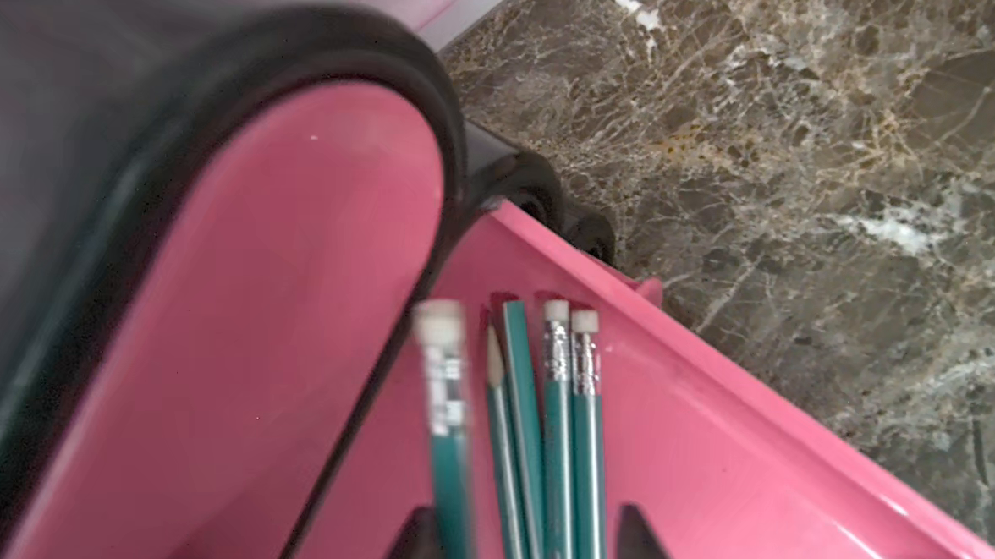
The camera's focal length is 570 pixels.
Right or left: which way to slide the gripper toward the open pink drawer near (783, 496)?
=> right
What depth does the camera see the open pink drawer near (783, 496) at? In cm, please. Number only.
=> 12.7
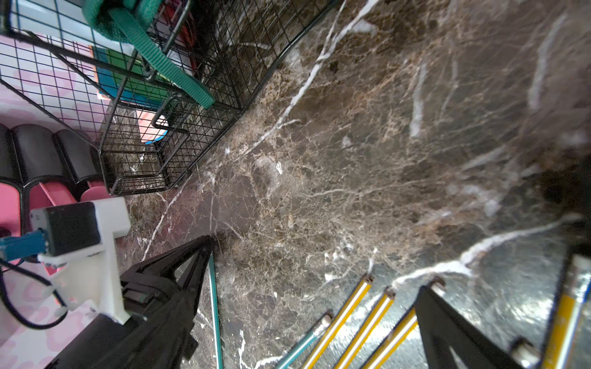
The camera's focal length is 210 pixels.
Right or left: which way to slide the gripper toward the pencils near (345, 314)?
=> right
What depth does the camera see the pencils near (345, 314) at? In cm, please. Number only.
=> 16.8
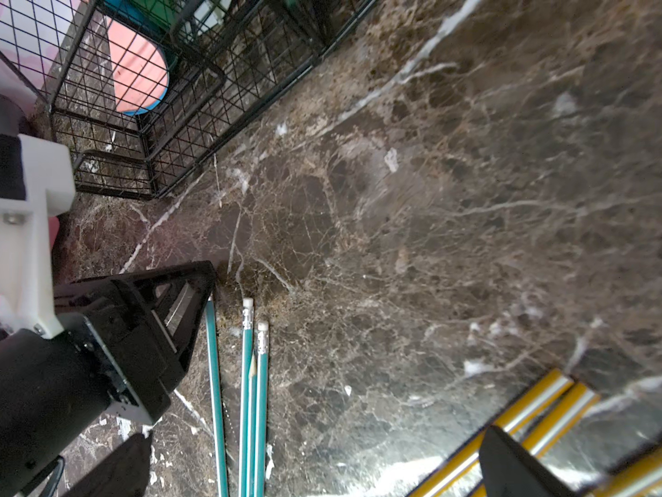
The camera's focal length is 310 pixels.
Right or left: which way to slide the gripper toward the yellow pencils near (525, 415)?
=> right
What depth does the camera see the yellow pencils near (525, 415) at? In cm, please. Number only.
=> 12.9
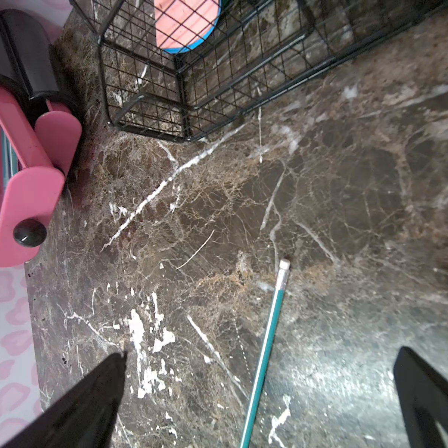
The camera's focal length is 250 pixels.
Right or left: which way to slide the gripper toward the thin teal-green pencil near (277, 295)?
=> right
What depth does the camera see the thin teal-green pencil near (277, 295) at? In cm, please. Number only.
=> 18.0
